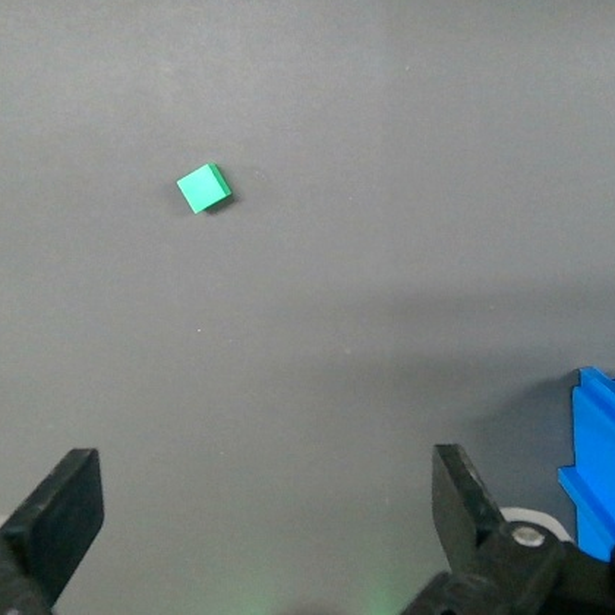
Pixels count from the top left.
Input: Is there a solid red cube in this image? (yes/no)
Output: No
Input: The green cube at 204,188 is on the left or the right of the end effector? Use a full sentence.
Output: To center on the green cube at 204,188, the arm must translate left.
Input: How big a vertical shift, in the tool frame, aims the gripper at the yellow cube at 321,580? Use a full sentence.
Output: I don't see the yellow cube anywhere in the frame.
